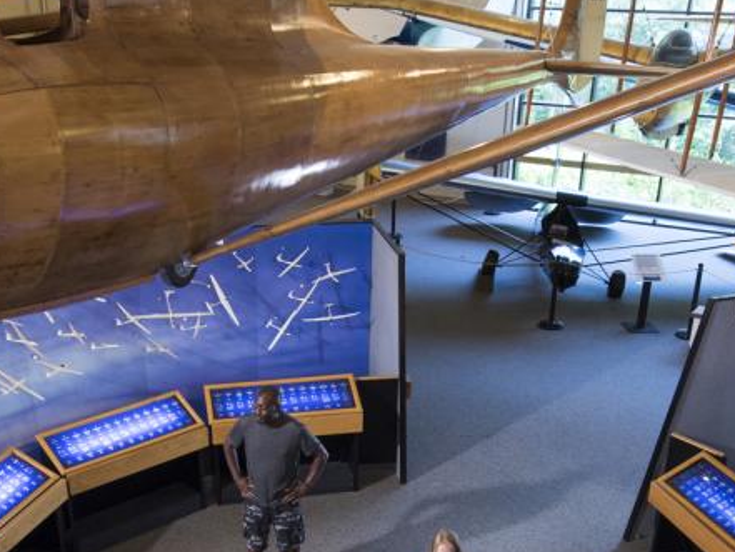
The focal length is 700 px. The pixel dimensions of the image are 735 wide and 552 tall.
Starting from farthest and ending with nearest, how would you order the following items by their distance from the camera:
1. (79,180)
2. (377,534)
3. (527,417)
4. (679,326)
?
(679,326) → (527,417) → (377,534) → (79,180)

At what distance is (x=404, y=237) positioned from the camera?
39.6 feet

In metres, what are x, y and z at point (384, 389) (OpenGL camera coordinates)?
(0.12, -0.85, -5.34)

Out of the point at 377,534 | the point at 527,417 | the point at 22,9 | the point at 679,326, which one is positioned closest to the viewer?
the point at 22,9

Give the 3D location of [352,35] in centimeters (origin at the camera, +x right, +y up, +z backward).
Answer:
(-5, 73, -210)

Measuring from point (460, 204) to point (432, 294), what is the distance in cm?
484

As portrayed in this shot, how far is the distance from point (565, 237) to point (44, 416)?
6.60 metres

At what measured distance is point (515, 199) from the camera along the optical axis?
10054 millimetres

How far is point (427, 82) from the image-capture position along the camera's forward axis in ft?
8.02

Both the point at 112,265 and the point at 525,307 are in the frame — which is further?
the point at 525,307

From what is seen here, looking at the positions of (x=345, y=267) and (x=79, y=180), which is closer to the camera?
(x=79, y=180)

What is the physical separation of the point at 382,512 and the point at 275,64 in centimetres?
419

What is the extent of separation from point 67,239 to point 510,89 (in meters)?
2.89

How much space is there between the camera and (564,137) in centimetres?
224

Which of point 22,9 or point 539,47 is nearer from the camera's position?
point 22,9

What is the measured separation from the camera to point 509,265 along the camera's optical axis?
1050 centimetres

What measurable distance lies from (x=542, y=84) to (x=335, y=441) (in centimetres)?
302

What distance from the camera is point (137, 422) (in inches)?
192

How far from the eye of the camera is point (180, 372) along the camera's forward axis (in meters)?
5.30

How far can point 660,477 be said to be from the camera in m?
4.56

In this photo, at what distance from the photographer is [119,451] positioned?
459 centimetres

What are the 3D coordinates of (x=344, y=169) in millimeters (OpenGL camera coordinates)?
(-69, 313, -2036)

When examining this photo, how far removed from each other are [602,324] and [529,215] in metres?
5.01
